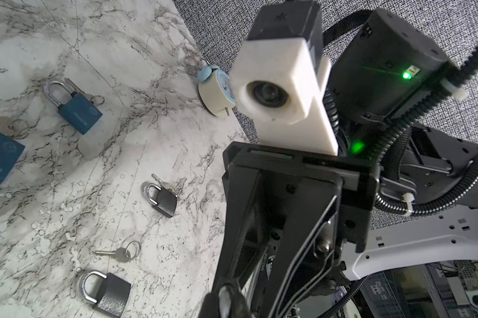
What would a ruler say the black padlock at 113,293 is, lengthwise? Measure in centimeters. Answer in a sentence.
It comes to about 5.0 cm.
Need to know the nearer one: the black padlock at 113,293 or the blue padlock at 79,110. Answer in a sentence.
The black padlock is closer to the camera.
